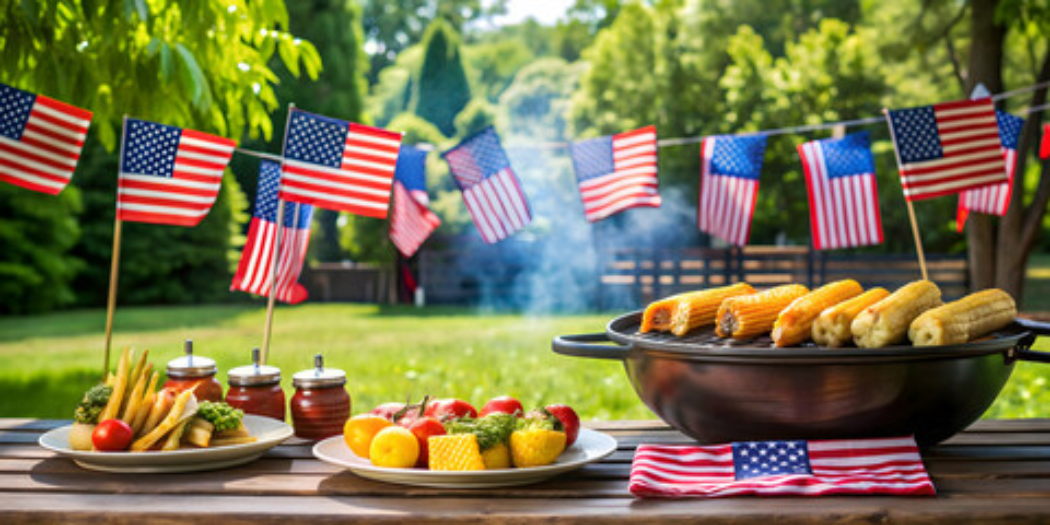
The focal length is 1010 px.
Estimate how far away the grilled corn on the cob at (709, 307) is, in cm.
251.6
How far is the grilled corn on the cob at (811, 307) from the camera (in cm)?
229.1
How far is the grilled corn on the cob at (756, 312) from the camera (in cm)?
239.8
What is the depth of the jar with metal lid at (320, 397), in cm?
270.1
